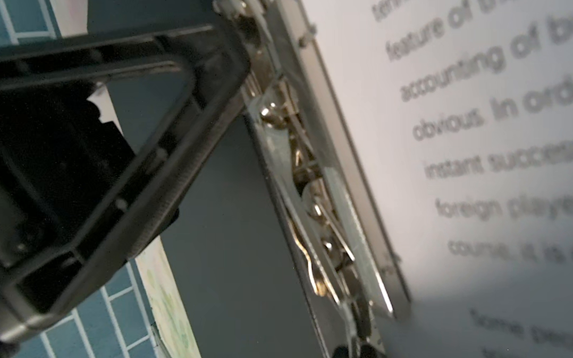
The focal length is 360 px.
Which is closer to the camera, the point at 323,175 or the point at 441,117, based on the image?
the point at 441,117

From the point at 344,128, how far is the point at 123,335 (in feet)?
2.300

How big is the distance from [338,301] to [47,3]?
0.612 metres

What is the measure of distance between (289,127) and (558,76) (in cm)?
6.3

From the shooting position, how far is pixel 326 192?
0.295ft

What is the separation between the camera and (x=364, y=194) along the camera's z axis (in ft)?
0.267

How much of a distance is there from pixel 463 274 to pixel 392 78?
0.037 metres

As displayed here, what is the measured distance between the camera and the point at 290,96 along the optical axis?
8.6cm

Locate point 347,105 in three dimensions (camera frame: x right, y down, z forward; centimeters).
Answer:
(1.3, -1.4, 7.3)

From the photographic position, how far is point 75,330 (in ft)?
2.070

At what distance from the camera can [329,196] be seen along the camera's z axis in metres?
0.090

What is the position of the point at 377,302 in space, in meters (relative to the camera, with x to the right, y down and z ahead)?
(0.024, 0.029, 0.090)

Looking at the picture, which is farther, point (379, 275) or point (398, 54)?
point (379, 275)

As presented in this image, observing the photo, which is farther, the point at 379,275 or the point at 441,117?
the point at 379,275

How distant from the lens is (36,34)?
0.547 meters

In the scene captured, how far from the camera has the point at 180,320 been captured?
0.399 metres

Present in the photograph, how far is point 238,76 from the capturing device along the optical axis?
85 mm

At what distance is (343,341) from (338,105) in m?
0.074

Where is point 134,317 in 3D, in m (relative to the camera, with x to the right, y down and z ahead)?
(-0.248, 0.218, 0.677)

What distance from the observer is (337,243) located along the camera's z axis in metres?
0.092
